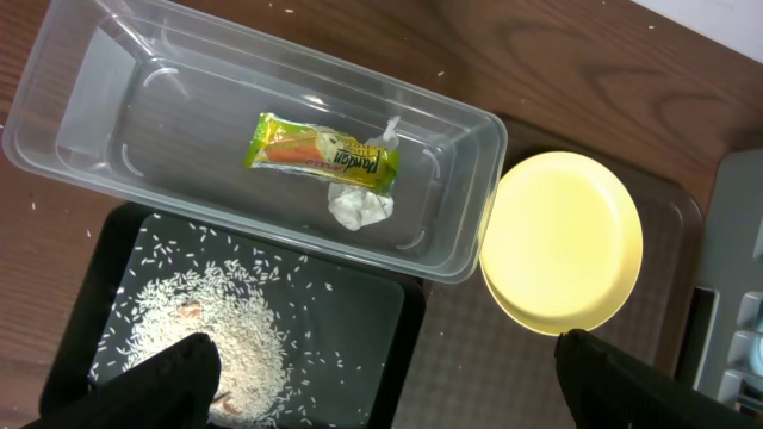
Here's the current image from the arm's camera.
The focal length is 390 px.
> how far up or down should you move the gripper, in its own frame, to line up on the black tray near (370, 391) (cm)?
24 down
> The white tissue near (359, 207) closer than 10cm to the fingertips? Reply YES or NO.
NO
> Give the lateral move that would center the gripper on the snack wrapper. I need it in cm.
7 left
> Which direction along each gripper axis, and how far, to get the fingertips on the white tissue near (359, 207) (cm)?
2 left, 7 down, 24 forward
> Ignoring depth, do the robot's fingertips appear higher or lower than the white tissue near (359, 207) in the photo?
lower
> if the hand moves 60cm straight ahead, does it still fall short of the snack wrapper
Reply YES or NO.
NO
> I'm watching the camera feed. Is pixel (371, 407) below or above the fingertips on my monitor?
below
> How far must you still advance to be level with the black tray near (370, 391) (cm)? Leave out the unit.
19
